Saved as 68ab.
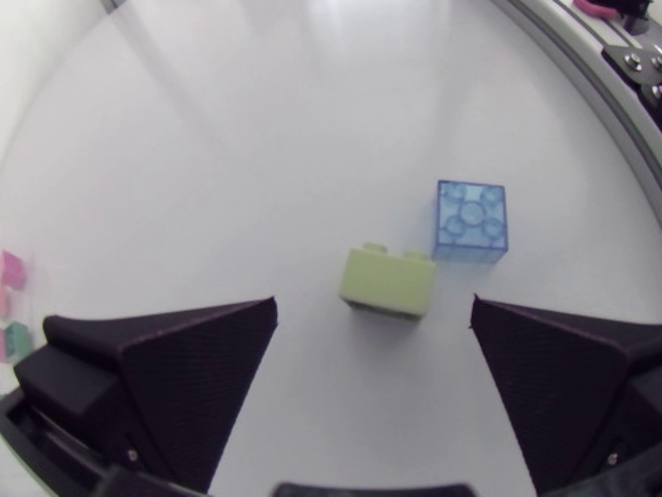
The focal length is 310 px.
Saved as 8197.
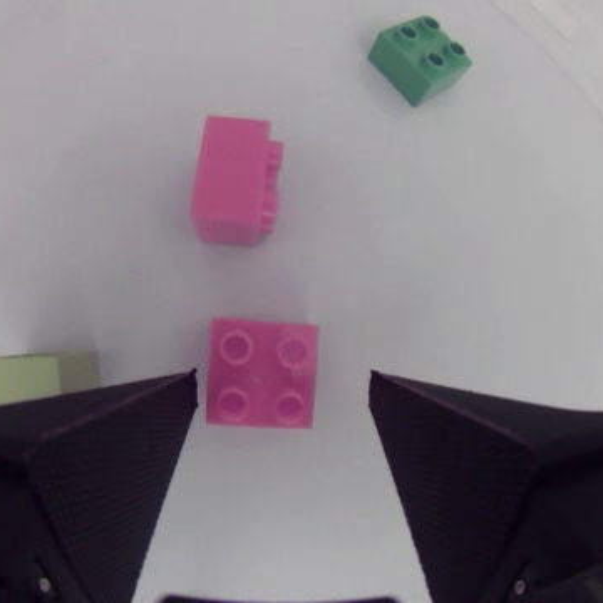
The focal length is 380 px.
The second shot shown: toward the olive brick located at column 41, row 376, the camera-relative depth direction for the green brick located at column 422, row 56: closer
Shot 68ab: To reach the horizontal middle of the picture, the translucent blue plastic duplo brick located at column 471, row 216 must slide left.
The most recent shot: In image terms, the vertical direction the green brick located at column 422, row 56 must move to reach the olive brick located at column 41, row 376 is down.
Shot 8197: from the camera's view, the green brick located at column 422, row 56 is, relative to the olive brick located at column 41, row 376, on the right.
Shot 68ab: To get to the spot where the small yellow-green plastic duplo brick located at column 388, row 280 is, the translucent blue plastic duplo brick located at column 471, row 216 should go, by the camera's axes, 4 cm to the left, 2 cm down and 2 cm back.
